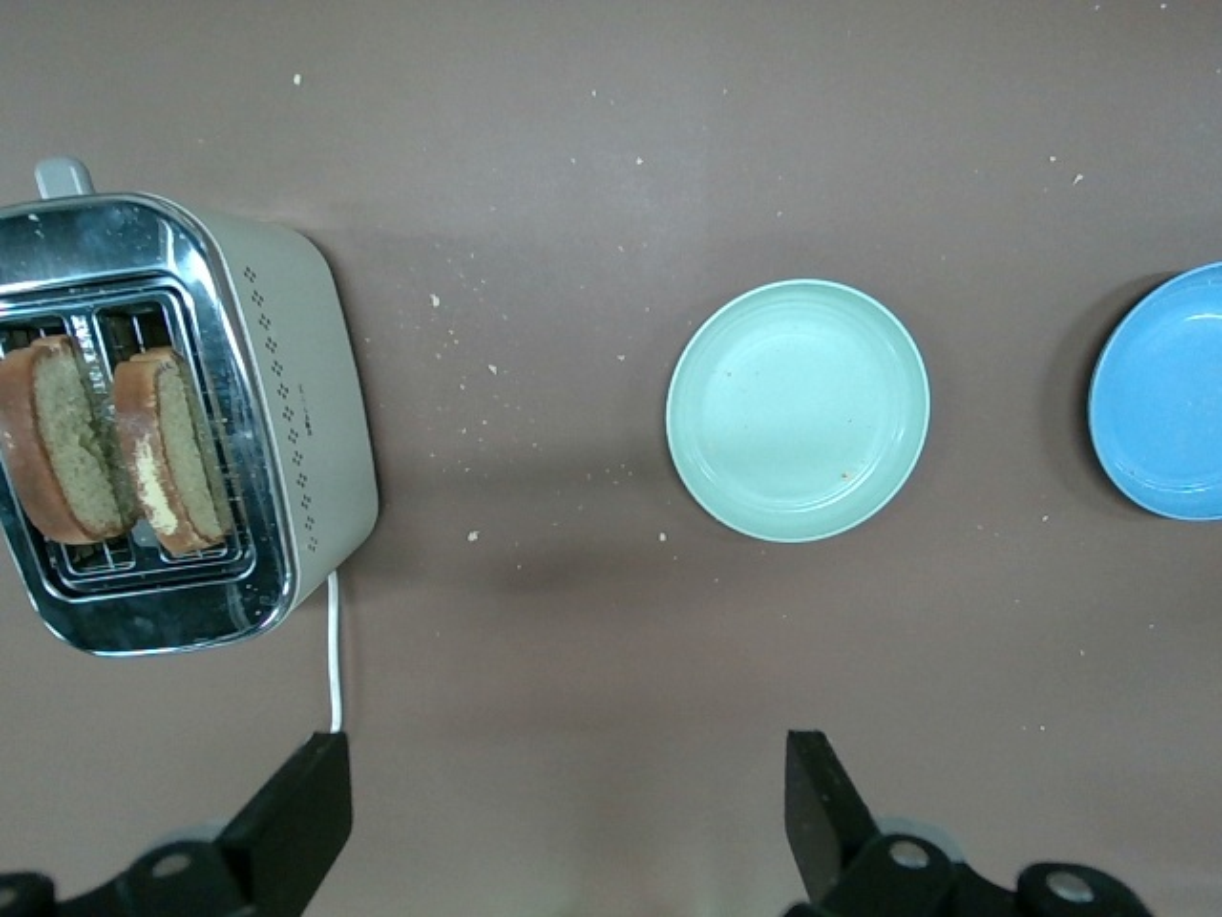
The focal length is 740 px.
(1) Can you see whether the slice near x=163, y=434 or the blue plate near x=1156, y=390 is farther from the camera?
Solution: The blue plate is the farther one.
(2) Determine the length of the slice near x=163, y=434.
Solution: I'd put the slice near x=163, y=434 at 100mm.
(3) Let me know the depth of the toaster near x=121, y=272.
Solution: 371mm from the camera.
